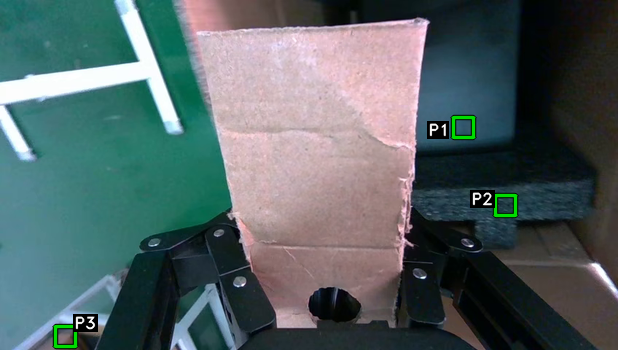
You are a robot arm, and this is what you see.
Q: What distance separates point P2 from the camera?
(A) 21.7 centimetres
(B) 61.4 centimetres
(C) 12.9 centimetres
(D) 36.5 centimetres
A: (D)
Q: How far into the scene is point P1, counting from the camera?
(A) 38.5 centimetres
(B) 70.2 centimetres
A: (A)
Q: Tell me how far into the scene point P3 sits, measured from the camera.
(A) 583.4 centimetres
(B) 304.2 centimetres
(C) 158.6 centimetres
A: (C)
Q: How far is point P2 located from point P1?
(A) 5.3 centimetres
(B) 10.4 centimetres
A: (B)
